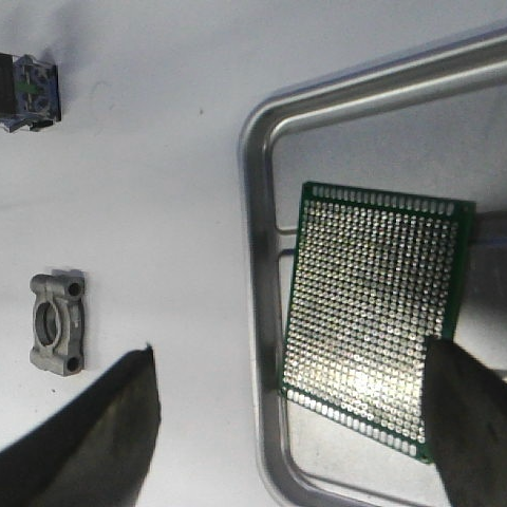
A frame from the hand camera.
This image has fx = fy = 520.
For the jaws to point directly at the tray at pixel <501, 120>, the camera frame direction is up.
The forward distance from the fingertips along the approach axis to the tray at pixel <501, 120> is 0.049 m.
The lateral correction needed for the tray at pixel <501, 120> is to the right.
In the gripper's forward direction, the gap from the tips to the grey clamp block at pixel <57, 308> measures 0.152 m.
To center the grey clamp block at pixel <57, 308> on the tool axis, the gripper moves 0.123 m to the left and 0.062 m down.
